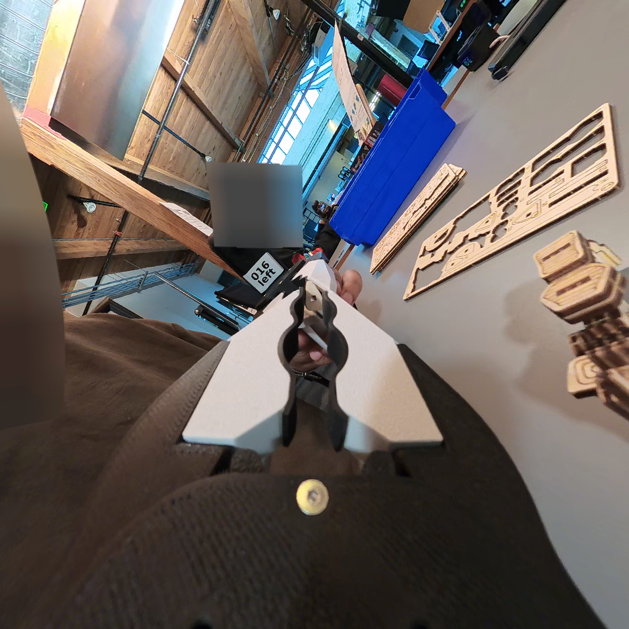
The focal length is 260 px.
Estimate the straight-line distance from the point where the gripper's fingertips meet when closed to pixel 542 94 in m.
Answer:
0.323

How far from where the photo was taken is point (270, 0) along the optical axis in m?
3.858

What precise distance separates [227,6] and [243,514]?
5294 millimetres

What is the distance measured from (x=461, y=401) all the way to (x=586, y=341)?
0.154 ft

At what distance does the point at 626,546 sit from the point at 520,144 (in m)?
0.297

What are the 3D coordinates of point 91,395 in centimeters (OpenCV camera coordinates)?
(-19.4, 7.0, 22.9)

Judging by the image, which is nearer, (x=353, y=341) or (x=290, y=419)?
(x=290, y=419)

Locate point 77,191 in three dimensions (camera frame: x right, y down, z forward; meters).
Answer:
(-2.648, -1.376, 2.944)

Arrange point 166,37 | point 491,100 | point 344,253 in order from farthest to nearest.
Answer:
point 166,37 > point 344,253 > point 491,100

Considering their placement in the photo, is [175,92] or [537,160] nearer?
[537,160]

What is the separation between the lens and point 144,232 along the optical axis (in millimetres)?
4405

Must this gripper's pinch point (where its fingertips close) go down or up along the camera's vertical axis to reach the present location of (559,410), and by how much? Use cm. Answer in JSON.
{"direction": "down", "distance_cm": 5.2}

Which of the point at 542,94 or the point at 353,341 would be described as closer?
the point at 353,341

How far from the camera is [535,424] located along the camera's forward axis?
0.109m

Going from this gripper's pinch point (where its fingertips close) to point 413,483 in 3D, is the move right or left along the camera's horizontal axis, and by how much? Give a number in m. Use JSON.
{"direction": "right", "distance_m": 0.020}

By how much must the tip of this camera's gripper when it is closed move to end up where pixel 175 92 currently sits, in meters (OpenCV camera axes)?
(-1.601, -2.536, 2.885)

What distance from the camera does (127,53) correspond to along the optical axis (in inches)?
73.49

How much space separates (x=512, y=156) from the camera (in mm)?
245

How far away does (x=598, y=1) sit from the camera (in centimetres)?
26.3

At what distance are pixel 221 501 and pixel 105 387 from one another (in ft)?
0.856

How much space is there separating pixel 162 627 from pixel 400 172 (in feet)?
1.994

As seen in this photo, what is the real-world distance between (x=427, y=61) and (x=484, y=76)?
5801 mm

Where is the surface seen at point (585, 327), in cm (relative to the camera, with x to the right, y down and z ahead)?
(8.5, 0.4, 8.3)

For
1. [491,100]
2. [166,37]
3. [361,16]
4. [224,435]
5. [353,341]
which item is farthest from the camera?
[361,16]

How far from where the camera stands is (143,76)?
2.023 meters

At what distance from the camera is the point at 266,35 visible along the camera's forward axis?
4184 millimetres

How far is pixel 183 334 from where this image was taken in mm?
410
